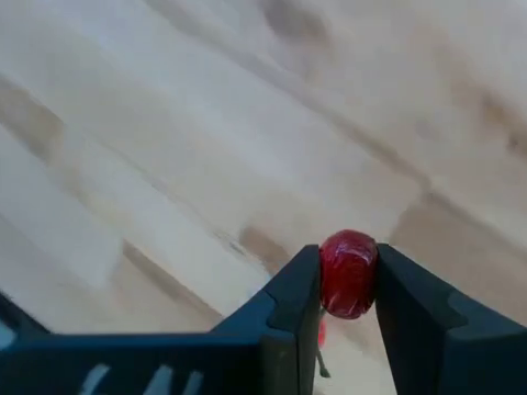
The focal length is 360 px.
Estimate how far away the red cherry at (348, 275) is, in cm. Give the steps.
Physical size ~ 2.4 cm
Edges: (348, 230), (348, 318)
Size in the image = 318 - 230 = 88 px
Distance from the camera = focal length * physical size / size in the image = 360 * 2.4 / 88 = 9.8 cm
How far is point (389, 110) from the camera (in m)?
0.158
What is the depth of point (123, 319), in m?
0.216
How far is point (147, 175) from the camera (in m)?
0.190
